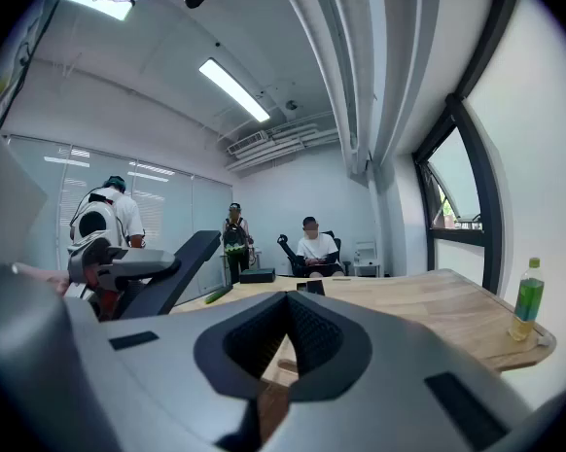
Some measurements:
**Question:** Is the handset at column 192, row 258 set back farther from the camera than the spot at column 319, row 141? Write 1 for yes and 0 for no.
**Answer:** 0

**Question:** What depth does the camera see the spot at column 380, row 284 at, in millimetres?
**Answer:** about 665 millimetres

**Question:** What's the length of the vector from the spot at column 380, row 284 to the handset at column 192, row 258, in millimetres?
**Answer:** about 848 millimetres

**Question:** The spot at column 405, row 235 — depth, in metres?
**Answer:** about 1.293 metres

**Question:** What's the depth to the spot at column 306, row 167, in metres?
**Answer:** about 2.900 metres

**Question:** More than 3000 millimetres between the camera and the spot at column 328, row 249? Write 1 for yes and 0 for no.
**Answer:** 0

